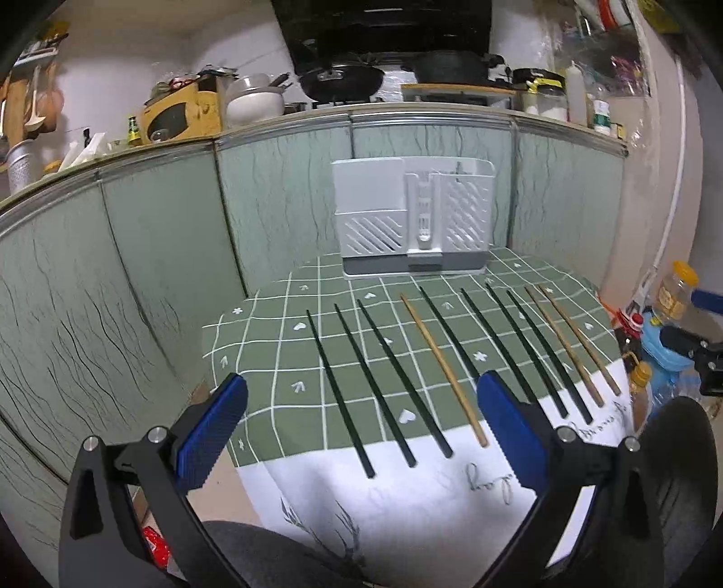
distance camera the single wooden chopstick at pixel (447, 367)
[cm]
26.6 cm
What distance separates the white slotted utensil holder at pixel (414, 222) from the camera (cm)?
39.7 cm
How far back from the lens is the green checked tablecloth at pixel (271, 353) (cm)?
30.2 cm
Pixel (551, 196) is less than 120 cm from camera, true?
Yep
